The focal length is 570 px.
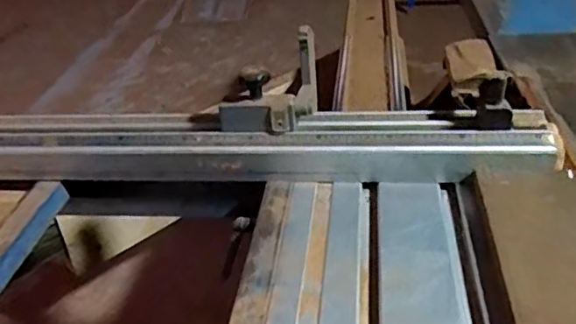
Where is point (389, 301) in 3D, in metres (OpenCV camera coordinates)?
(0.112, 0.154, 0.626)

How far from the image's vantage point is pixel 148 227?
59.24 inches

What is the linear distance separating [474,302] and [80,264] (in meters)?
1.116

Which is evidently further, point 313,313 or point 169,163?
point 169,163

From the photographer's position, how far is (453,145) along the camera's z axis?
79.1cm

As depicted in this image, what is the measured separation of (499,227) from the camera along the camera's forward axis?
26.82 inches

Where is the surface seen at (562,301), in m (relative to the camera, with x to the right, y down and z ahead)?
(0.281, 0.143, 0.583)

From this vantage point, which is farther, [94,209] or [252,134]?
[94,209]

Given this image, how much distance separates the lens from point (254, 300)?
64.5cm

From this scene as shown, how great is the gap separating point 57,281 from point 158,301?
12.19 inches

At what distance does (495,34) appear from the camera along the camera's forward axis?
127.9 centimetres

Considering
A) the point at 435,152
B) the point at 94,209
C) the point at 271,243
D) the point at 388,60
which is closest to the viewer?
the point at 271,243

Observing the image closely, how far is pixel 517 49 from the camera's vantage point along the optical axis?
119.7 cm

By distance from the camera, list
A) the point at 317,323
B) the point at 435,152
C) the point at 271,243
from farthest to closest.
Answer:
1. the point at 435,152
2. the point at 271,243
3. the point at 317,323

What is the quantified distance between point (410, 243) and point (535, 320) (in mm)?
179

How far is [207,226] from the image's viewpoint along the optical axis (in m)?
1.874

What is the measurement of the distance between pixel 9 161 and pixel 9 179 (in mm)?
42

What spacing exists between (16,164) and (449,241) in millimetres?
659

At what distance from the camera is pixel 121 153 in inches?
33.18

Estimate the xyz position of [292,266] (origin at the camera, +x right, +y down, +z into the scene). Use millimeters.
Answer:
(6, 125, 682)

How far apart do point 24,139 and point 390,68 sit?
84.1cm

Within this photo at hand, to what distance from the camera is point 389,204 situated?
2.539ft

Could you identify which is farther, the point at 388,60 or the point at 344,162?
the point at 388,60
